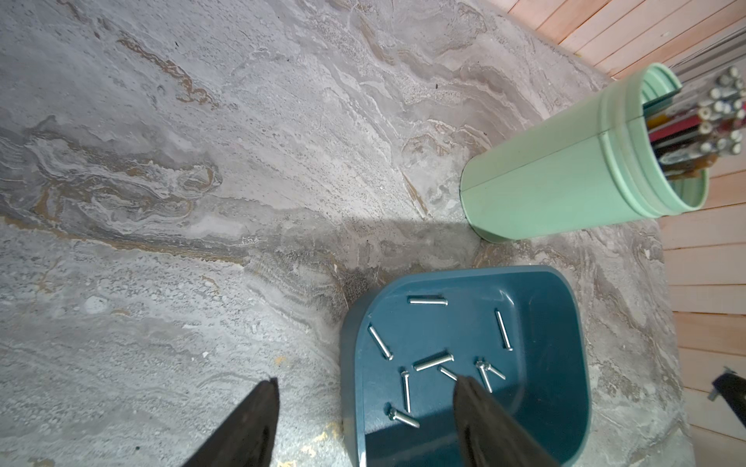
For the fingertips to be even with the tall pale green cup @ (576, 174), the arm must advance 13.0 cm.
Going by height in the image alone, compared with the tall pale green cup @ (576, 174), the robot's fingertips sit lower.
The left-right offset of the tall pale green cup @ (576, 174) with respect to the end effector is 15.6 cm to the right.
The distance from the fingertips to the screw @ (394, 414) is 16.1 cm.
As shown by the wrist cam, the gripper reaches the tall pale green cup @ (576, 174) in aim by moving up.
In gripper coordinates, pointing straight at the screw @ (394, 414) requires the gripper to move down.
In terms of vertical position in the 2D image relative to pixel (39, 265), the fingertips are further down.
